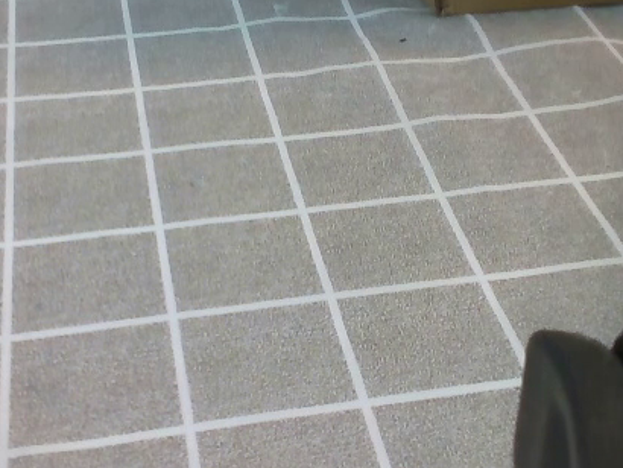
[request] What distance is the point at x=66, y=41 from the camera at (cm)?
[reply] 38 cm
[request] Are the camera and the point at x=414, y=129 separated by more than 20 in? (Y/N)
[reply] N
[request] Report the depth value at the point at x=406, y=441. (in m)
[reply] 0.25 m
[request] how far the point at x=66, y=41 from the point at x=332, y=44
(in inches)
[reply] 4 in
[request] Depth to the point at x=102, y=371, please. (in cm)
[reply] 26 cm
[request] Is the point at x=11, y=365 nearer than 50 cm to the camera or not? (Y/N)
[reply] Y
